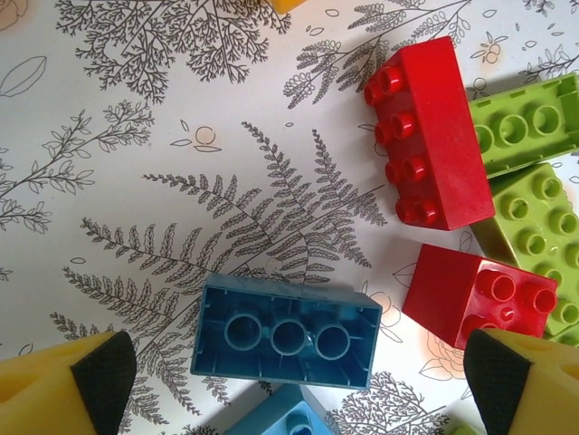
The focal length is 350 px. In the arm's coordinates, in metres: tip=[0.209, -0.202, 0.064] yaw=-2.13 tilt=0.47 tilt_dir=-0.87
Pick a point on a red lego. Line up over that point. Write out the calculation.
Red lego: pixel (417, 95)
Where the gripper would land: (284, 313)
Offset right in the image ≈ 0.043 m
Offset up in the image ≈ 0.074 m
Image right, in the arm's axes = (cos(yaw), sin(yaw)) = (cos(-2.13), sin(-2.13)) = (-0.531, -0.848)
Image up, in the arm's axes = (-sin(yaw), cos(yaw)) = (0.848, -0.531)
Move = offset right × image right + offset up × image up = 0.043 × (-0.531, -0.848) + 0.074 × (0.848, -0.531) = (0.040, -0.076) m
Target = tip + move = (0.209, -0.202) + (0.040, -0.076) = (0.249, -0.278) m
Length of the move = √(0.040² + (-0.076)²) = 0.086 m
Already lined up (within 0.02 m)? 0.086 ≥ 0.02, so no
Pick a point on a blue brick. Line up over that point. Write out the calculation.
Blue brick: pixel (272, 331)
Where the gripper would land: (284, 313)
Offset right in the image ≈ -0.005 m
Offset up in the image ≈ -0.005 m
Image right, in the arm's axes = (cos(yaw), sin(yaw)) = (cos(-2.13), sin(-2.13)) = (-0.531, -0.848)
Image up, in the arm's axes = (-sin(yaw), cos(yaw)) = (0.848, -0.531)
Move = offset right × image right + offset up × image up = -0.005 × (-0.531, -0.848) + (-0.005) × (0.848, -0.531) = (-0.002, 0.007) m
Target = tip + move = (0.209, -0.202) + (-0.002, 0.007) = (0.207, -0.195) m
Length of the move = √((-0.002)² + 0.007²) = 0.007 m
Already lined up (within 0.02 m)? 0.007 < 0.02, so yes
